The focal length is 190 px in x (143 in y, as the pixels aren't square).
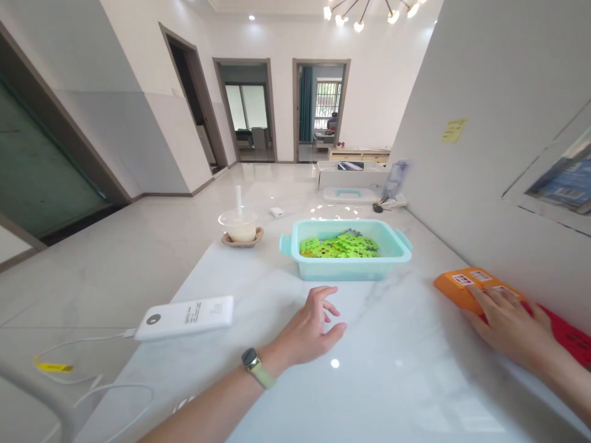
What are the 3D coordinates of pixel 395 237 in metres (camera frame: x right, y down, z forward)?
(0.225, 0.047, 0.420)

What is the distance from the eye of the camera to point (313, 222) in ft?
1.682

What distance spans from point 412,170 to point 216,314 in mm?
880

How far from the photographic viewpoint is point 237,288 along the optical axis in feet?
1.404

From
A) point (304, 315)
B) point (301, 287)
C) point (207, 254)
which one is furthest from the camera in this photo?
point (207, 254)

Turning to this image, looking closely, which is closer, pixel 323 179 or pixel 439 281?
pixel 439 281

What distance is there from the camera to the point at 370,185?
3.318 ft

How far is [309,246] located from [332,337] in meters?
0.249

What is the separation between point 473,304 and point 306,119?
741.6 centimetres

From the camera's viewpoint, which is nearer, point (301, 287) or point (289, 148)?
point (301, 287)

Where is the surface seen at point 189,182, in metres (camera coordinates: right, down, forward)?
(-1.390, -0.683, 2.554)

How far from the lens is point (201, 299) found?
38.5cm

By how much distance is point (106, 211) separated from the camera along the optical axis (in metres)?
2.840

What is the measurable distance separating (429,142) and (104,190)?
341.2 centimetres

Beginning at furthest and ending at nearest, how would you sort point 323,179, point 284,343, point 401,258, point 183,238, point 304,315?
1. point 183,238
2. point 323,179
3. point 401,258
4. point 304,315
5. point 284,343

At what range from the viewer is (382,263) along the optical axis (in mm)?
383

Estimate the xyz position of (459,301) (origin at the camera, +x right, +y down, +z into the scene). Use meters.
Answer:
(0.332, 0.215, 0.373)

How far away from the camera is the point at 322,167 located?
1119 millimetres

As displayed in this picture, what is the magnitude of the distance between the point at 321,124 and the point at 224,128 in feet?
15.041

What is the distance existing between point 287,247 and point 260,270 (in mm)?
120

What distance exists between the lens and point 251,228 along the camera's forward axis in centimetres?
53.0

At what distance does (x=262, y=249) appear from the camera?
0.561 meters
